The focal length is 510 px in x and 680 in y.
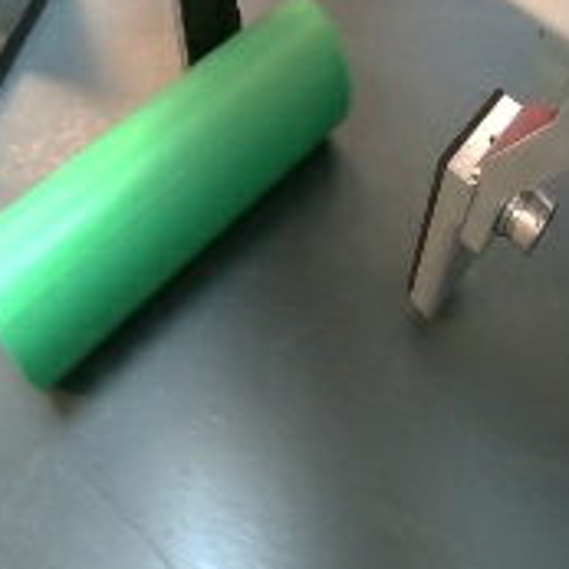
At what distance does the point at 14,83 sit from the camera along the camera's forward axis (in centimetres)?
17.8

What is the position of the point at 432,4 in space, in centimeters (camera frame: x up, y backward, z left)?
(7.7, -18.4, -5.5)

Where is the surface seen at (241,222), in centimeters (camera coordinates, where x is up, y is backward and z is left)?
(1.4, -15.0, 1.3)

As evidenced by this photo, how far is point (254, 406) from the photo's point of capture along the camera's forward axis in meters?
0.129

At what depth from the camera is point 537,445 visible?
0.398 ft

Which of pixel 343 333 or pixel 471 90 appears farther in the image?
pixel 471 90

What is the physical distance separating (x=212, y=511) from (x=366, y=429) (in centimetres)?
3.9

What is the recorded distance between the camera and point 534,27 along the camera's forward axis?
0.177 metres

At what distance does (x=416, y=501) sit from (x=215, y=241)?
7.4 cm

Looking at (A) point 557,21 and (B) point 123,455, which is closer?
(A) point 557,21

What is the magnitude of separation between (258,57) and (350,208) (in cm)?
4.2

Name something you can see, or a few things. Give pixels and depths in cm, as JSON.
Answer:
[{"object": "peg", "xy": [166, 192], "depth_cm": 12.2}, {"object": "floor", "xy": [337, 537], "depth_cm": 11.6}]

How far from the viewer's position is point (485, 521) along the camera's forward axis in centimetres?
11.6

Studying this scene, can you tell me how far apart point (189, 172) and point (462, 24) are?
11.4 cm

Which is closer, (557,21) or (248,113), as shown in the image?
(557,21)

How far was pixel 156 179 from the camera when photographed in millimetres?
120

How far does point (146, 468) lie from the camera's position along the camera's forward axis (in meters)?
0.124

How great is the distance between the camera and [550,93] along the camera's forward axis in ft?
0.300
